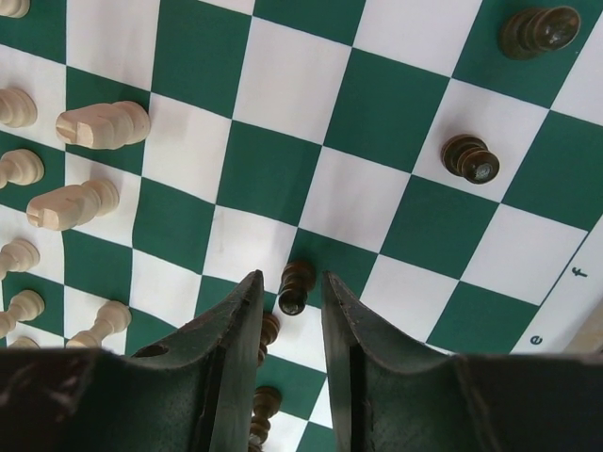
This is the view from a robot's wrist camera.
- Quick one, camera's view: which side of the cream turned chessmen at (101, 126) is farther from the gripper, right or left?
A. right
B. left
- B
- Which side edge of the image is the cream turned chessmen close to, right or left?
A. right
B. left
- B
